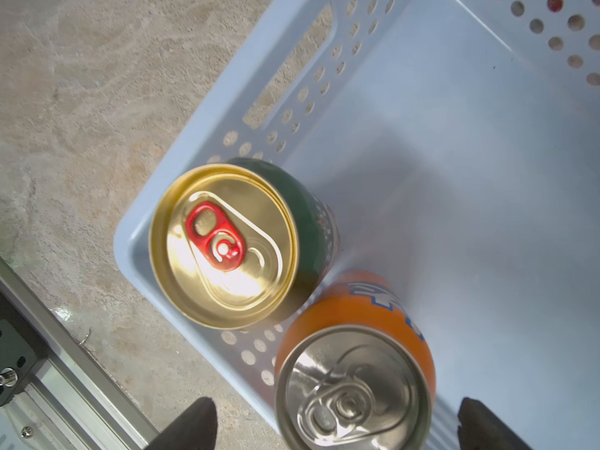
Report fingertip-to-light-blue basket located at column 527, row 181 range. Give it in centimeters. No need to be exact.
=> 19 cm
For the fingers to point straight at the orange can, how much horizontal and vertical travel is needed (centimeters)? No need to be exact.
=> 1 cm to the right, then 1 cm up
